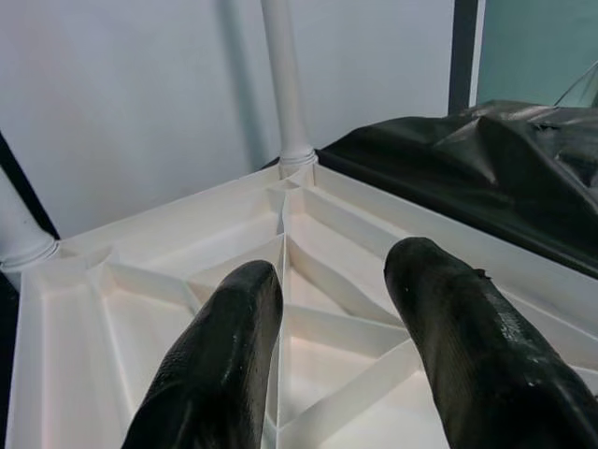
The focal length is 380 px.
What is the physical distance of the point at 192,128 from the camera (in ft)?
1.72

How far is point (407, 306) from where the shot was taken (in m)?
0.09

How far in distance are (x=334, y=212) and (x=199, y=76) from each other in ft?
0.92

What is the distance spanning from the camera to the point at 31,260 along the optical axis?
322mm

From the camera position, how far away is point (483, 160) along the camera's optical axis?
46.5 cm

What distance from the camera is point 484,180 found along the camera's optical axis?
430 mm

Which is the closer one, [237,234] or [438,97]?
[237,234]

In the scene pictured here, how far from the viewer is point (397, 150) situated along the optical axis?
0.53 meters

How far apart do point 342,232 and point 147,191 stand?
29.5 cm

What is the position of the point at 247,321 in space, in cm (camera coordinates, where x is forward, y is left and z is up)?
(6.9, 1.1, -1.8)

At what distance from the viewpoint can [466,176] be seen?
1.451 ft

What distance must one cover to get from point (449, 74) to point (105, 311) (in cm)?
76.3

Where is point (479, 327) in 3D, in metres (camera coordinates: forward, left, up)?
(0.064, -0.029, -0.017)

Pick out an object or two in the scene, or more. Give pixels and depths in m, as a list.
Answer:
- diagonal ribs [318,282]: 0.304 m

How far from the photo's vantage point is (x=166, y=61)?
481 millimetres

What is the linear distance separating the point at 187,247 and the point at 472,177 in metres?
0.33

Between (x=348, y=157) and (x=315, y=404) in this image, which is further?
(x=348, y=157)

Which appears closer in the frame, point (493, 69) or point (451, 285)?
point (451, 285)
